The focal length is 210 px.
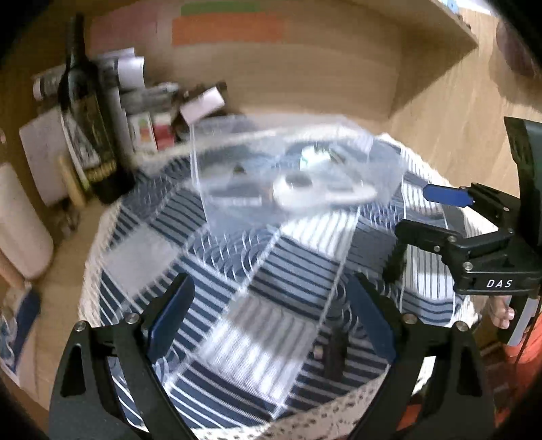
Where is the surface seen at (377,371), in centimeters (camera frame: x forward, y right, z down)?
(11.8, 8.7, 12.5)

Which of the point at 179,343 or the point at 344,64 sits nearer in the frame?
the point at 179,343

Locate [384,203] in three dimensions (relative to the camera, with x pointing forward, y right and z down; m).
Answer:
(0.273, 0.168, -0.023)

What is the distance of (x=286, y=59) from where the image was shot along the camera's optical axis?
1.054 feet

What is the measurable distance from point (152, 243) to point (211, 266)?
0.074 meters

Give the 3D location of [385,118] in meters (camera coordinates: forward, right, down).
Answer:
(0.454, 0.310, -0.270)

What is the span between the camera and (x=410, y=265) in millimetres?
197

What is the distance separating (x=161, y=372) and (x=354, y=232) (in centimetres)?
23.8

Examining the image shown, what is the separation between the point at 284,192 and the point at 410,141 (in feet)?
1.388

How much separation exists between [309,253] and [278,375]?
12.2cm

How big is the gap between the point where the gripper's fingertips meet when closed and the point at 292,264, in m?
0.069

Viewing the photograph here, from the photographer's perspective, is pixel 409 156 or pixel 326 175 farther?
pixel 409 156

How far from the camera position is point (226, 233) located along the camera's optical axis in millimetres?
211

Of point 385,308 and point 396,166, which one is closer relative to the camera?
point 385,308

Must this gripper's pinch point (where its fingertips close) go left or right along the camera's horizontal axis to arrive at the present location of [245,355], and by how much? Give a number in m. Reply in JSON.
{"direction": "left", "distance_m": 0.019}

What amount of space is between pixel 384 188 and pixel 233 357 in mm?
258

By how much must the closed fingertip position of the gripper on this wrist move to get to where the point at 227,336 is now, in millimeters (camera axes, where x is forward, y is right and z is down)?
(11, -33, 58)

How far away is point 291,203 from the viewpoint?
20.8 centimetres

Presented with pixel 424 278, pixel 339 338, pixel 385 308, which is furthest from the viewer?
pixel 424 278

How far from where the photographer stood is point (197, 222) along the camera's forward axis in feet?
0.723

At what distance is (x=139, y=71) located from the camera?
18.6 cm

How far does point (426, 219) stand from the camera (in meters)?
0.254

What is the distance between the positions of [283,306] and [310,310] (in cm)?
2.4

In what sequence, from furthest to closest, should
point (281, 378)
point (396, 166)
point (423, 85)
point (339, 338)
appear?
point (423, 85), point (396, 166), point (339, 338), point (281, 378)

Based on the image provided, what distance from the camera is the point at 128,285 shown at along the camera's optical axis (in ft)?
0.502

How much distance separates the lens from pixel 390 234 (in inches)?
9.11

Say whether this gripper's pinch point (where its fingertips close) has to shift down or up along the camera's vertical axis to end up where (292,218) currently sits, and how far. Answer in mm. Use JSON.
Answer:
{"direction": "up", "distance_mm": 35}
